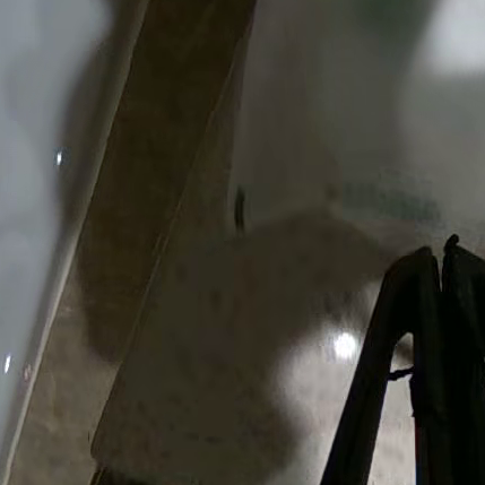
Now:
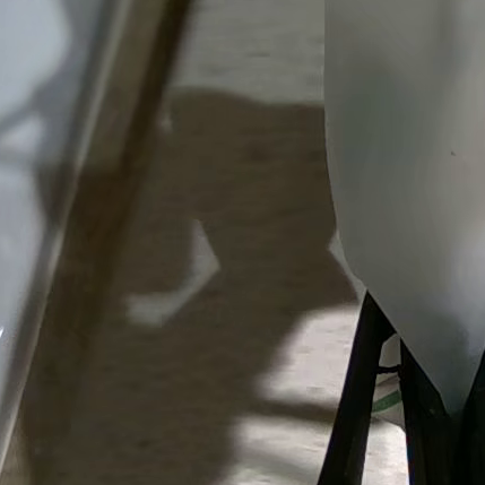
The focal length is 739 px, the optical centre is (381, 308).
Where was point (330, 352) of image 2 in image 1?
hidden
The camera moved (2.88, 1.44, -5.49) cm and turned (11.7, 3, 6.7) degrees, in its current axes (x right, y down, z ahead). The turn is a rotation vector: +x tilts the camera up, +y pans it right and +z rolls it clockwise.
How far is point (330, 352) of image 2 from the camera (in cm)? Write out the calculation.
Match in image 1: hidden, so can't triangulate
Estimated depth: about 23.1 cm
